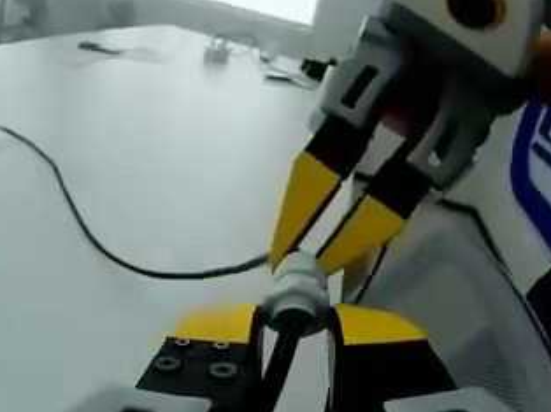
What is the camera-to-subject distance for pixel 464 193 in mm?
2492

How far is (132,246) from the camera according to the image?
1.408 ft

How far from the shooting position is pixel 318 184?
0.155m

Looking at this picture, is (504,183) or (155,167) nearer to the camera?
(155,167)

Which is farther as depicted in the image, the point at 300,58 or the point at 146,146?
the point at 300,58

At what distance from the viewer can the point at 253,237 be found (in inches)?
20.24

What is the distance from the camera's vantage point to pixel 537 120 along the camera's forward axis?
5.734 feet

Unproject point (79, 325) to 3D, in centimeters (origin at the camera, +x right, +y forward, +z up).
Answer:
(-18.7, 31.2, -12.2)

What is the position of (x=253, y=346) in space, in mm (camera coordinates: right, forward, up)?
(-6, 92, -37)

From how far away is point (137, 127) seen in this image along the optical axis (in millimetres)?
710

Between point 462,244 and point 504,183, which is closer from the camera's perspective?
point 462,244

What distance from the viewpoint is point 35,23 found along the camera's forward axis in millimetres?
2421

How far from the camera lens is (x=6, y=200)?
0.408 metres

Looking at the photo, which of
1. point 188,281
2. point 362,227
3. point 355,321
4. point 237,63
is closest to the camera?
point 355,321

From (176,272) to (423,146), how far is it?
334mm

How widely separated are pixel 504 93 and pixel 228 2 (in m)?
2.546

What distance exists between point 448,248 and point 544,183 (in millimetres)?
1850

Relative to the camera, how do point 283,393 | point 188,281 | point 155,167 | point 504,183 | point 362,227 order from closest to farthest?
point 362,227
point 283,393
point 188,281
point 155,167
point 504,183

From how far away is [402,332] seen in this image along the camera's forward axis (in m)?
0.093

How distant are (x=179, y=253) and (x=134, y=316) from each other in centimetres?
11.7

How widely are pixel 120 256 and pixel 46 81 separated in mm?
658

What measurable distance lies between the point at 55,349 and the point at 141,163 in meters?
0.377

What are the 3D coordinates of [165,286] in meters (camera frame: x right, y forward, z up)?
(-0.120, 0.394, -0.092)
